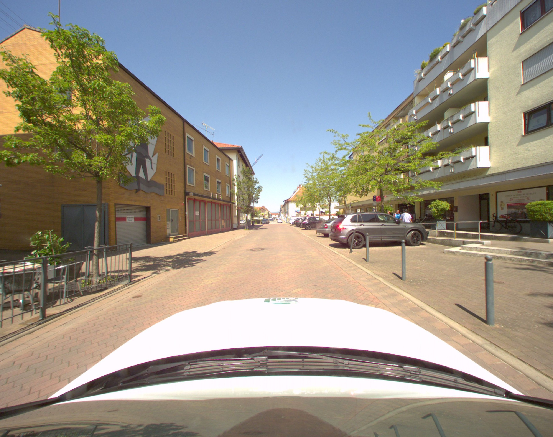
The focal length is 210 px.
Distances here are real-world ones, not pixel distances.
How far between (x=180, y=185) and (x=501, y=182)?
20236 mm

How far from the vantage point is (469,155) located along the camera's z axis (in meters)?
13.2

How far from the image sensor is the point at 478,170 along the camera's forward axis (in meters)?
13.6

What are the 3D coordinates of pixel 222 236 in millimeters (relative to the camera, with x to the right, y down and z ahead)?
(-5160, 1643, 19952)

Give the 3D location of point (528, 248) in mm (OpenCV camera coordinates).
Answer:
(7868, 908, 6515)

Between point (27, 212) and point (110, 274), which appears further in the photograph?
point (27, 212)

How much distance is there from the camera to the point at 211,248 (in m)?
12.0

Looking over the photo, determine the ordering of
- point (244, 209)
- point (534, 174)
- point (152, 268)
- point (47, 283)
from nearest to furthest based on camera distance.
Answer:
point (47, 283)
point (152, 268)
point (534, 174)
point (244, 209)

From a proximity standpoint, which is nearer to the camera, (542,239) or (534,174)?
(542,239)

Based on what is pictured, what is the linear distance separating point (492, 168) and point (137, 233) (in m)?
22.1

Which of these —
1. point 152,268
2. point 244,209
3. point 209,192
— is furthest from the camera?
point 244,209

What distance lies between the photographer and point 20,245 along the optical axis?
11529 mm

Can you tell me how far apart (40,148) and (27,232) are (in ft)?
36.1

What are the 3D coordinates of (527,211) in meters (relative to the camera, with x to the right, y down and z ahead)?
(9.59, -0.28, 7.99)

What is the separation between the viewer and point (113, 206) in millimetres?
11077

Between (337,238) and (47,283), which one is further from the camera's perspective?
(337,238)

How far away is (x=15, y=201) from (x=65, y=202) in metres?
3.12

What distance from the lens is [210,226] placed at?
2284 centimetres

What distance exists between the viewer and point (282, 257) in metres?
8.25

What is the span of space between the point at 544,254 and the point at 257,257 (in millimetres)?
8624

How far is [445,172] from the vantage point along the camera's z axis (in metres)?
15.4

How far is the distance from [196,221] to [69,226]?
9.36 m

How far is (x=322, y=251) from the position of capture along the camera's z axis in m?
9.28
